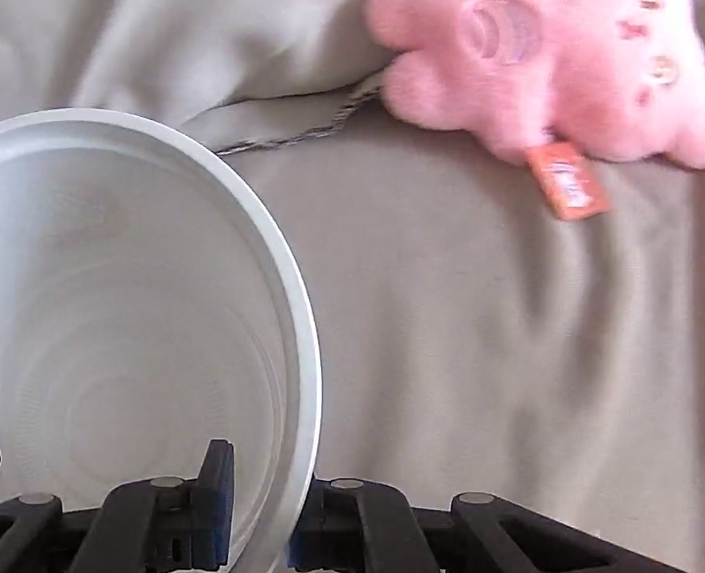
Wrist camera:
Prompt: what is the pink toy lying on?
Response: it's lying on the greyish-beige fabric.

Prompt: Which of these two is further from the camera: the spot at pixel 545,499, the spot at pixel 316,203? Tell me briefly.
Response: The spot at pixel 316,203, I'd say.

Prompt: Is the spot at pixel 515,402 in front of the bowl @ 54,335, as seen from the camera? Write 1 for yes and 0 for no.
Response: 0

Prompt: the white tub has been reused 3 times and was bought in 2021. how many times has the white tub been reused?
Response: 3 times

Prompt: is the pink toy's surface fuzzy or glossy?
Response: fuzzy

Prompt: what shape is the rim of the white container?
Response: round, like a circle

